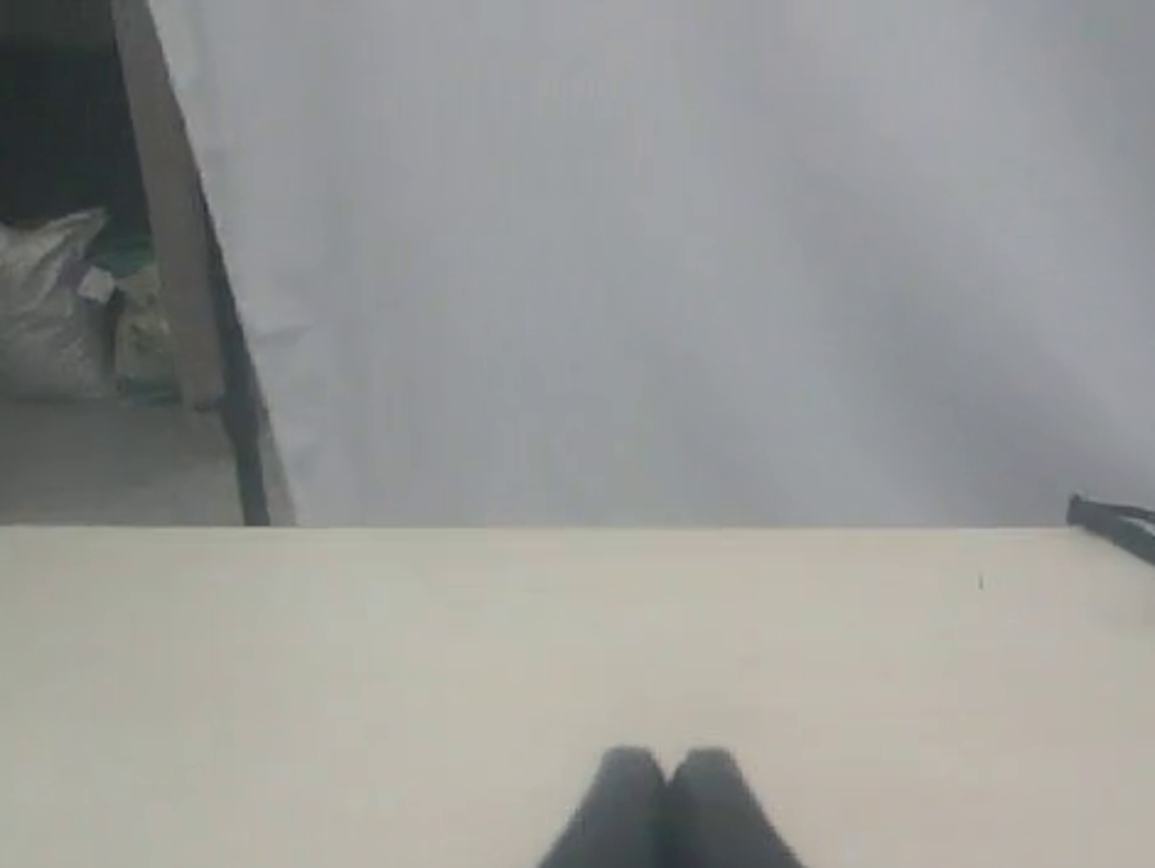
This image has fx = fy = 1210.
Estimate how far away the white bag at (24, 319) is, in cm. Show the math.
Real span ≈ 27.4 cm
Opposite edges: (20, 228), (28, 398)
Span in the image = √((28 − 20)² + (398 − 228)²) = 170 px
Distance = focal length × real span / span in the image = 1210 × 27.4 / 170 = 195.0 cm
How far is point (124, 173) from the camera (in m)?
2.21
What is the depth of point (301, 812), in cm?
47.0
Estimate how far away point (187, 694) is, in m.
0.55
